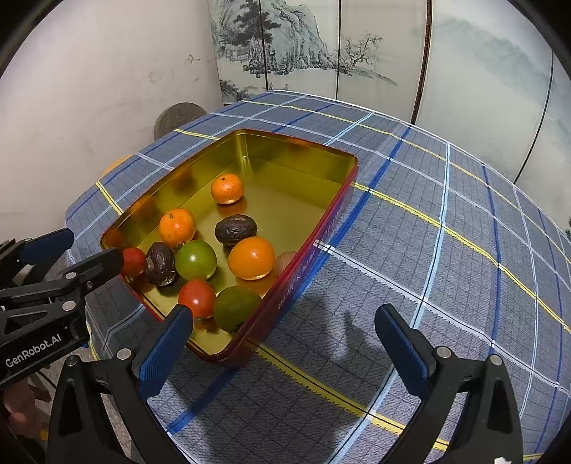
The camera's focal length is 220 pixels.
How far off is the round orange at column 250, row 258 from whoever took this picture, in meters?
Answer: 0.167 meters
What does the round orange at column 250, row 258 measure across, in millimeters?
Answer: 38 millimeters
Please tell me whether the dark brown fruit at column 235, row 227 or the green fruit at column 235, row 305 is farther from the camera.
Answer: The dark brown fruit
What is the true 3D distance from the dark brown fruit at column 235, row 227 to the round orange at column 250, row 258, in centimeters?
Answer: 3.8 centimeters
